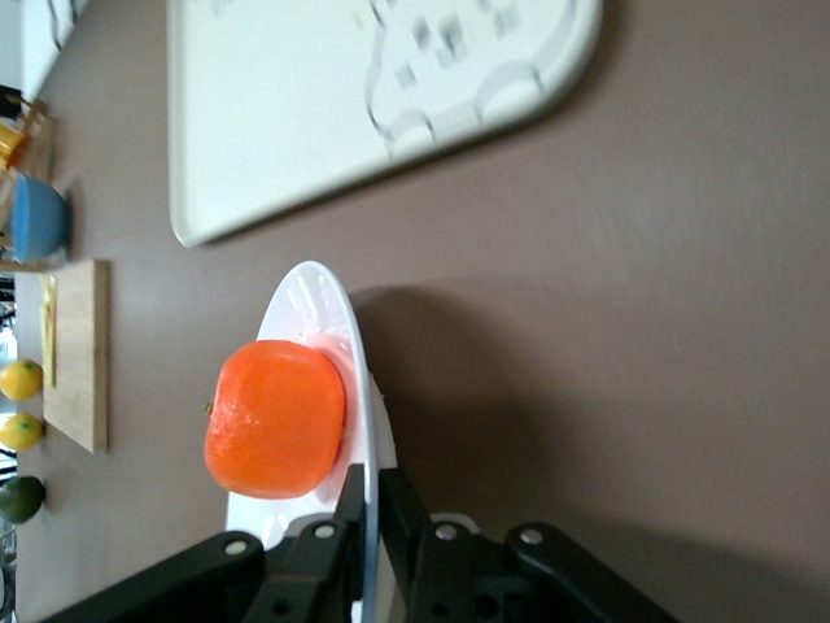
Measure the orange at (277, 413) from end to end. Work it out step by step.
Actual span ~ 6.1 cm
Endpoints: (262, 497), (291, 341)
Apparent span = sqrt((291 - 262)**2 + (497 - 341)**2) = 159 px
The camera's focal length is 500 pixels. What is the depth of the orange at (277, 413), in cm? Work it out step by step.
Depth = focal length * actual span / apparent span = 500 * 6.1 / 159 = 19.2 cm
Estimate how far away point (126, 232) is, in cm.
56.5
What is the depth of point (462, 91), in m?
0.218
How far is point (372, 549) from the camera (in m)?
0.131
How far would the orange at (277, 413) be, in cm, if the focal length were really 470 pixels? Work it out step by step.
Depth = focal length * actual span / apparent span = 470 * 6.1 / 159 = 18.0 cm
